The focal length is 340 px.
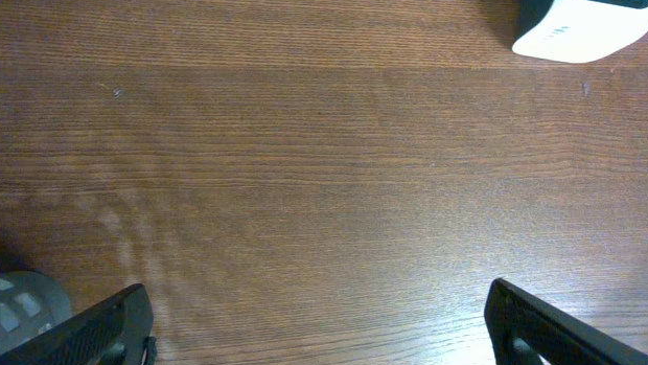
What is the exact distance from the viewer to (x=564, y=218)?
0.339 metres

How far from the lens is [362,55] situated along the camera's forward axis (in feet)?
1.000

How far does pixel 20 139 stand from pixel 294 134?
0.733 ft

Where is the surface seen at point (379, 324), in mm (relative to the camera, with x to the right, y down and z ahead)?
(53, 134, 320)

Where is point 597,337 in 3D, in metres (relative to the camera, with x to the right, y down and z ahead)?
(0.054, 0.031, 0.067)

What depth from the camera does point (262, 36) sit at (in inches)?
11.54

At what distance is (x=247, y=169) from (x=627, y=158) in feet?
1.246

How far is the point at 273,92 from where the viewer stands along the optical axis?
0.972 feet

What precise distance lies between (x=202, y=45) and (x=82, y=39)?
96 millimetres

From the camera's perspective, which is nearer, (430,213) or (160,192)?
(160,192)

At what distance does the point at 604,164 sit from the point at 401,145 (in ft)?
0.704

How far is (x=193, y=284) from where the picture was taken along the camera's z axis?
0.296m

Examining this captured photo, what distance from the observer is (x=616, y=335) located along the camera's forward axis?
1.158ft

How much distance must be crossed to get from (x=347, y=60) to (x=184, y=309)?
26.3cm

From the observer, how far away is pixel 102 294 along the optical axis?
286 mm

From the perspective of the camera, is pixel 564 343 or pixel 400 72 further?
pixel 400 72

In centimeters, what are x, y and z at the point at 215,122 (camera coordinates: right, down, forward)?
(-9.3, -5.1, 29.1)

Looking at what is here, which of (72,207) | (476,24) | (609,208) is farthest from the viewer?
(609,208)

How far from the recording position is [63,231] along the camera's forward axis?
28.0cm

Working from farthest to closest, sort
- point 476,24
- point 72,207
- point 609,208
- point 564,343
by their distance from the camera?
point 609,208
point 476,24
point 72,207
point 564,343

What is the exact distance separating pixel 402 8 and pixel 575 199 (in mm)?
253

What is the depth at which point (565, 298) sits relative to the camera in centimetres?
34.3

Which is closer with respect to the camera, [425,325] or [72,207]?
[72,207]
